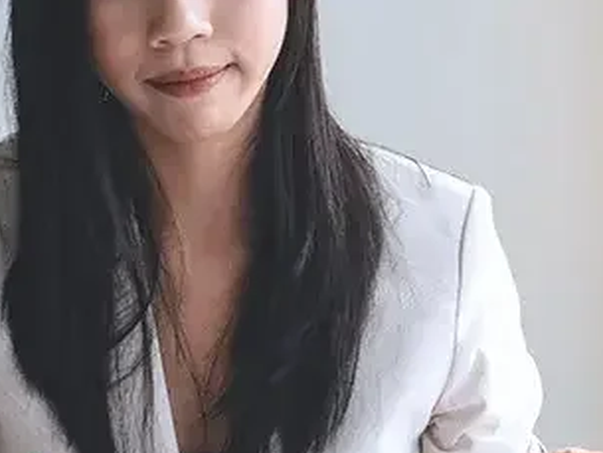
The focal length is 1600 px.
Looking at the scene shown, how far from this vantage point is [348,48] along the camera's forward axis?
2172mm

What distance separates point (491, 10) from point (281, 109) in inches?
39.7

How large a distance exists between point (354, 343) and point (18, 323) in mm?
251

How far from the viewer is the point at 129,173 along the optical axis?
1.24 meters

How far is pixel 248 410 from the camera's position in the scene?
120cm

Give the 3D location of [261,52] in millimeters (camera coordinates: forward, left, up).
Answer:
(1162, 28, 126)

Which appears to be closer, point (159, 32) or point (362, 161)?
point (159, 32)

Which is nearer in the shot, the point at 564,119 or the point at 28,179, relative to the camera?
the point at 28,179

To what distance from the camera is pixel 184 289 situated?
125 cm

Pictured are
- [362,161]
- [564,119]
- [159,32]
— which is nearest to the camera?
[159,32]

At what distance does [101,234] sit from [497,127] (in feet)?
3.62

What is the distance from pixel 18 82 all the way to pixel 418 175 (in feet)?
1.10

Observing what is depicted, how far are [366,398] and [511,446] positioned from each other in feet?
0.40

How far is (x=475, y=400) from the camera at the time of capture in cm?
126

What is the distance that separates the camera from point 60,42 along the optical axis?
1189mm

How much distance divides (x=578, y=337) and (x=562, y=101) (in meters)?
0.34

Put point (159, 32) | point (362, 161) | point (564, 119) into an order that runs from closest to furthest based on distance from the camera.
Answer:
point (159, 32) < point (362, 161) < point (564, 119)

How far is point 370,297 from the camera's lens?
1.25 meters

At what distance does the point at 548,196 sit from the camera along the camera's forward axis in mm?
2253

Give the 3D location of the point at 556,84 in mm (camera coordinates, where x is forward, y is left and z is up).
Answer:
(2225, -357, 199)

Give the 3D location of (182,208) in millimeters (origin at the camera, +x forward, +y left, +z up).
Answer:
(1265, 92, 14)

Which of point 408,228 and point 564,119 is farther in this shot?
point 564,119

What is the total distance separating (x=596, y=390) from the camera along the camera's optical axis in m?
2.30
